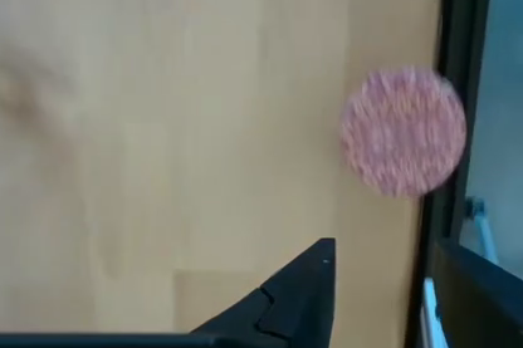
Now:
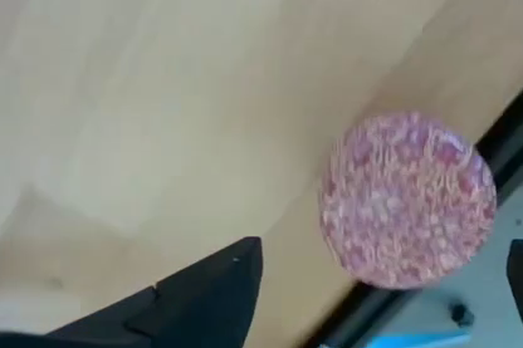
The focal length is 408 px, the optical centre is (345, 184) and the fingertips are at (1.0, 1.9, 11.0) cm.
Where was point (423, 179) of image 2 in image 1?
[396, 105]
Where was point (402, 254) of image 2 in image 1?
[418, 162]
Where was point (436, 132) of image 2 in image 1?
[386, 73]
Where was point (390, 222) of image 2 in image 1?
[395, 146]
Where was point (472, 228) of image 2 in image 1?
[448, 116]
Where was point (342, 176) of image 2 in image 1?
[348, 134]
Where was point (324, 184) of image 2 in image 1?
[341, 146]
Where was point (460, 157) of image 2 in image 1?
[408, 78]
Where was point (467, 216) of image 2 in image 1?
[439, 111]
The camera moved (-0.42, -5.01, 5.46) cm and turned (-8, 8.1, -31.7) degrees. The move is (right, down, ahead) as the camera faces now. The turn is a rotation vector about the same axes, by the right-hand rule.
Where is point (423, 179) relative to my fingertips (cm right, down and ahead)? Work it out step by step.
Same point in image 1: (396, 105)
Lens distortion: small
Corrected for the turn = (396, 105) rotated by (8, -8.1, 31.7) degrees = (392, 73)
Disparity in y = 73 - 179 = -106 px
Pixels from centre = 73 - 184 = -111 px
Depth = (focal length · move down - pixels from centre · move ahead) / disparity = (408 · (-5.01) - (-111) · 5.46) / (-106) = (-2044.08 - (-606.06)) / (-106) = -1438.02 / (-106) = 13.6 cm
Right of the camera = (x - centre x) · depth / focal length = (423 - 345) · 13.6 / 408 = 2.6 cm
Down from the camera = (y - centre y) · depth / focal length = (179 - 184) · 13.6 / 408 = -0.2 cm
From the fingertips = (right, down, depth) - fingertips = (2.6, -0.2, 13.6) - (1.0, 1.9, 11.0) = (1.6, -2.1, 2.6) cm
Between the fingers? no
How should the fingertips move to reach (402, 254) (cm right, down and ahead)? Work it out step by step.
Same point in image 1: (418, 162)
Lens distortion: small
Corrected for the turn = (418, 162) rotated by (8, -8.1, 31.7) degrees = (379, 134)
Disparity in y = 134 - 254 = -120 px
Pixels from centre = 134 - 184 = -50 px
Depth = (focal length · move down - pixels from centre · move ahead) / disparity = (408 · (-5.01) - (-50) · 5.46) / (-120) = (-2044.08 - (-273)) / (-120) = -1771.08 / (-120) = 14.8 cm
Right of the camera = (x - centre x) · depth / focal length = (402 - 345) · 14.8 / 408 = 2.1 cm
Down from the camera = (y - centre y) · depth / focal length = (254 - 184) · 14.8 / 408 = 2.5 cm
From the fingertips = (right, down, depth) - fingertips = (2.1, 2.5, 14.8) - (1.0, 1.9, 11.0) = (1.1, 0.6, 3.8) cm
Between the fingers? no
